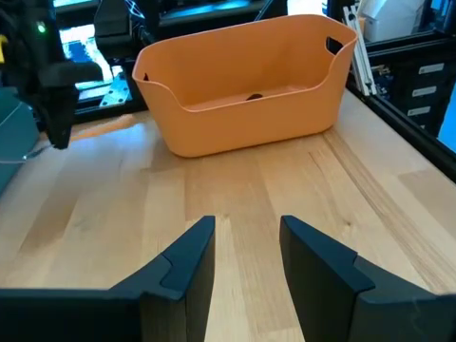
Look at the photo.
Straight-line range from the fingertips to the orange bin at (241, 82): 45 cm.
